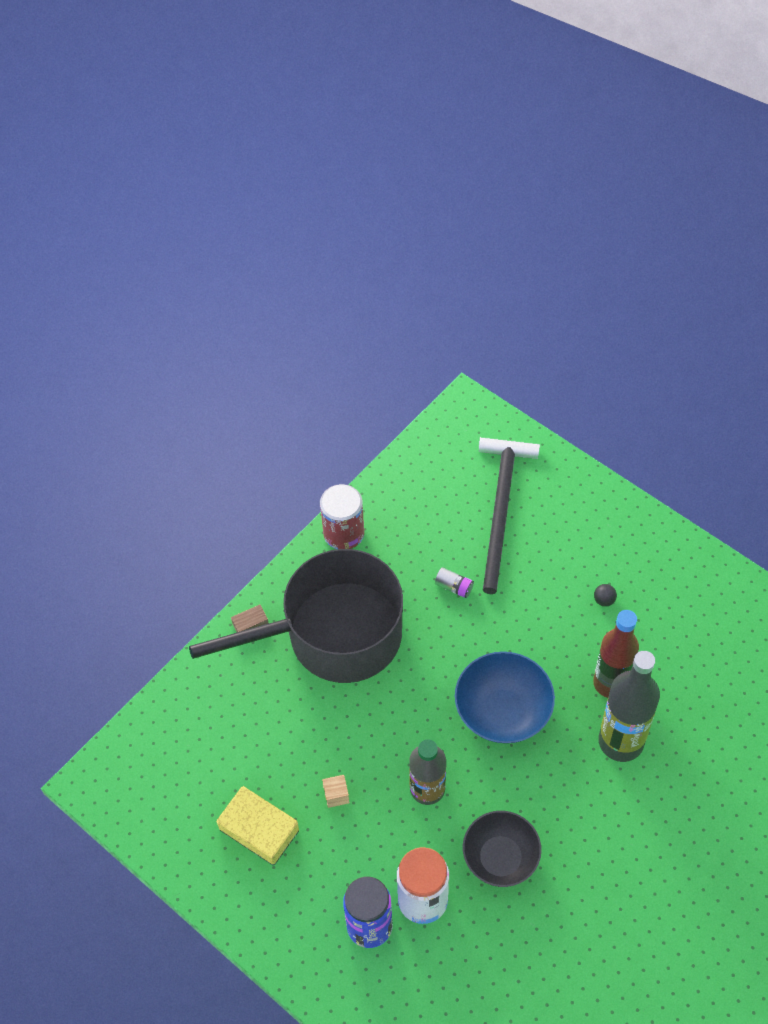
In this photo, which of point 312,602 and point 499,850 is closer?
point 499,850

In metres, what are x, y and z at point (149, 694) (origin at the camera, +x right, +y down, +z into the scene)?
(-0.397, 0.309, 2.498)

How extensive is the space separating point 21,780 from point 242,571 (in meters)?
0.70

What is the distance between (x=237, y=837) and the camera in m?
2.33

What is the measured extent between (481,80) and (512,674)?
247.8 centimetres

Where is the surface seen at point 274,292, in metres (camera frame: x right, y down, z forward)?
(-0.296, -0.594, 3.990)

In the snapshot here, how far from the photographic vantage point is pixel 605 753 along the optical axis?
2419 millimetres

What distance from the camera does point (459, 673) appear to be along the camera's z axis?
2.51 meters

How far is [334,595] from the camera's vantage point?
258.6cm

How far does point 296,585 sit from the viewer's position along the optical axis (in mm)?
2512

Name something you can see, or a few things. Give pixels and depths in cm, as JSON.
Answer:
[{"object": "bowl", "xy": [502, 848], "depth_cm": 233.9}, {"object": "ball", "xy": [605, 595], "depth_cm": 253.7}]

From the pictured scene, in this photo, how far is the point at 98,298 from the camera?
3.99 metres

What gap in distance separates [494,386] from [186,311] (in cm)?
85.8

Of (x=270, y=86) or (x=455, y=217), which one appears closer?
(x=455, y=217)

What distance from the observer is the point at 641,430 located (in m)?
3.73

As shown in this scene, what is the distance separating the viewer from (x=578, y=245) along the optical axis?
13.303 ft

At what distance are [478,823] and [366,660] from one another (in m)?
0.32

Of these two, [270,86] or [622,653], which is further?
[270,86]
